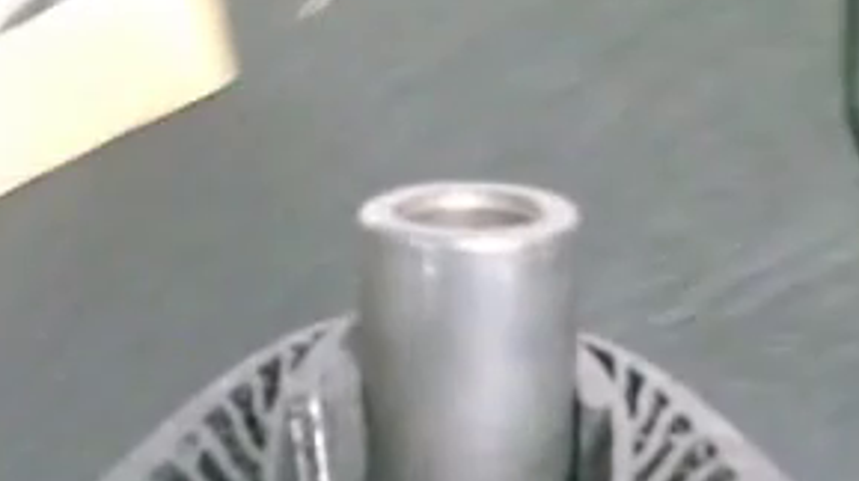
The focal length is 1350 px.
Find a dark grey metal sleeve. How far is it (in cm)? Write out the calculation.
Location: (468, 411)
Opposite edges: (368, 408), (576, 413)
Apparent span = sqrt((576 - 368)^2 + (413 - 408)^2) = 208 px
Physical span: about 1.8 cm
Depth = focal length * physical span / apparent span = 1350 * 1.8 / 208 = 11.7 cm
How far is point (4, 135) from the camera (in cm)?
34.8
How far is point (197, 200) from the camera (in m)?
0.342
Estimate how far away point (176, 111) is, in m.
0.365
